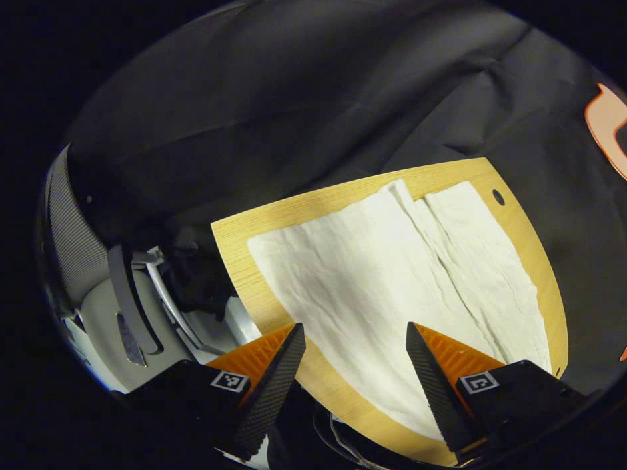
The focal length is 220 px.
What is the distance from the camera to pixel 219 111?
1.229 feet

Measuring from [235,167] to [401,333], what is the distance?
64.9 centimetres

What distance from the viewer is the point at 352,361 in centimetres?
20.1

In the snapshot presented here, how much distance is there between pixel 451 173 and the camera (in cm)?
40.1

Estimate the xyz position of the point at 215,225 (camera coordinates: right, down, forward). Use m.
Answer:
(-0.128, -0.015, 0.256)

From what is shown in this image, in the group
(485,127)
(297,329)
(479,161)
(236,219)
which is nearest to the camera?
(297,329)

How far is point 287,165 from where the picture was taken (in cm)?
69.3

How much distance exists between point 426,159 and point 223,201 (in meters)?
0.740

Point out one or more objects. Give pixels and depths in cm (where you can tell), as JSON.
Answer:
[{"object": "wooden table", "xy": [243, 235], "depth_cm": 25.4}, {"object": "grey office chair", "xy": [103, 288]}, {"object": "white trousers", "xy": [390, 275], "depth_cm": 25.8}]

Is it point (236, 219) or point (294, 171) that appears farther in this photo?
point (294, 171)

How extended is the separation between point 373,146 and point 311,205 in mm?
513

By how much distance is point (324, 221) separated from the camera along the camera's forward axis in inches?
11.00

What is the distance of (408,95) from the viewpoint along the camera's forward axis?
0.427m

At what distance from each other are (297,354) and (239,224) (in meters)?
0.191

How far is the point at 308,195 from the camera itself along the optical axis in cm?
29.5

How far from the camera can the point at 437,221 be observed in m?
0.313

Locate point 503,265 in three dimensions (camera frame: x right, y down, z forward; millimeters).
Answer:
(386, 70, 305)
